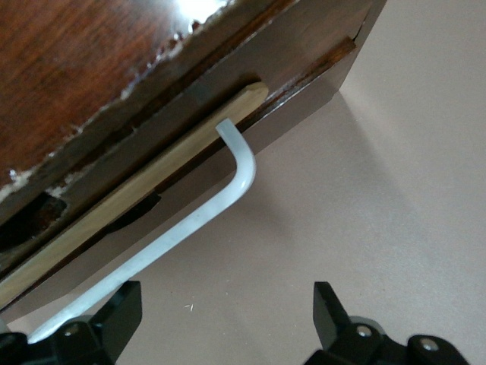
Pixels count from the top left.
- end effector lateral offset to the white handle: Right by 0.8 centimetres.
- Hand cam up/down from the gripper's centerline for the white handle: Up.
